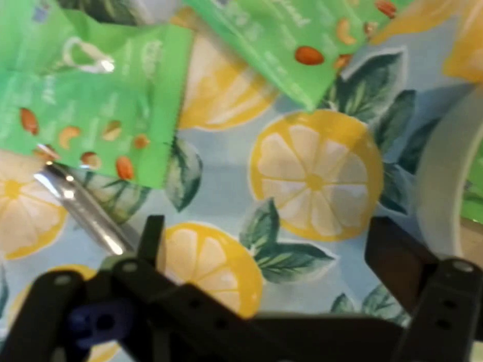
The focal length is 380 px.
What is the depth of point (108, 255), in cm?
22.2
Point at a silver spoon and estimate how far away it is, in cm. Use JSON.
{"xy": [87, 209], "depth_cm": 21.7}
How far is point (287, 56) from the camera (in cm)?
18.7
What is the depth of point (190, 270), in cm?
22.7
